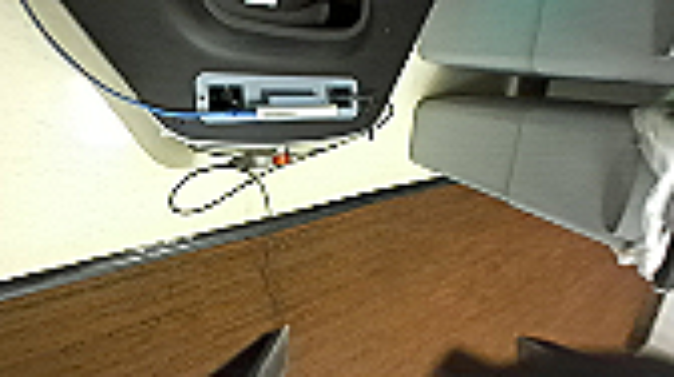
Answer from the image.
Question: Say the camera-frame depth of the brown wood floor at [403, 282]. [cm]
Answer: 135.1 centimetres

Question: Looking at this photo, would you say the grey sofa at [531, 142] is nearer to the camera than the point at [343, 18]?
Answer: No

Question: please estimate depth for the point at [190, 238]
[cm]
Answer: 84.6 centimetres

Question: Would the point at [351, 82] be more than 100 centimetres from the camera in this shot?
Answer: No

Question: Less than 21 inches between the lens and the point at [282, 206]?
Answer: No

